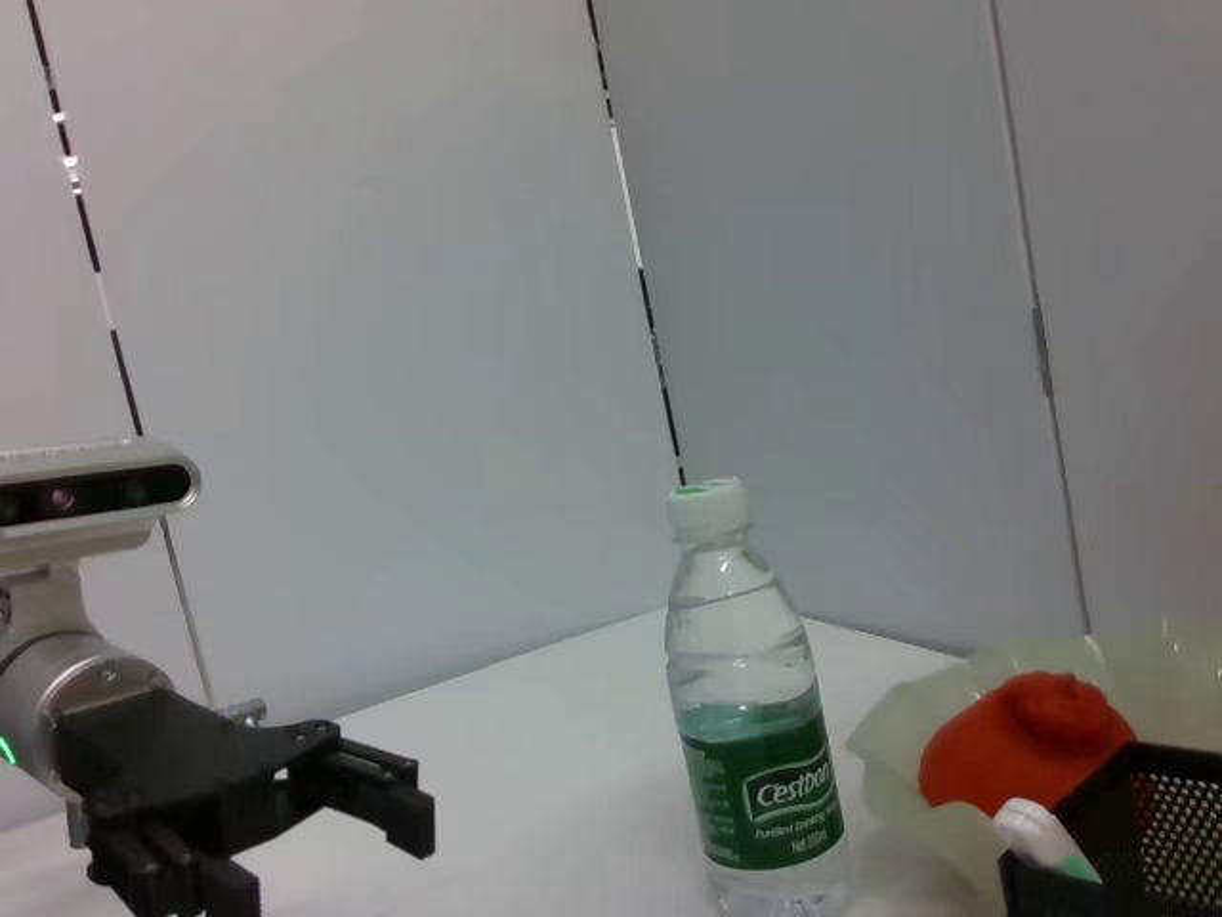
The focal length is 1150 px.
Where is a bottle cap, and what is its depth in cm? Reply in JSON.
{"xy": [707, 511], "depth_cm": 44.9}
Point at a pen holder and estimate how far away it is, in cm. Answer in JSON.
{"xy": [1142, 820], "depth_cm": 32.1}
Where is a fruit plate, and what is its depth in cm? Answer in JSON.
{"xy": [1159, 673], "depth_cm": 54.3}
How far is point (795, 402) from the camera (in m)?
0.823
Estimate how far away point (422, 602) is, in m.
0.911
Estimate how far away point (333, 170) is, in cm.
86.2
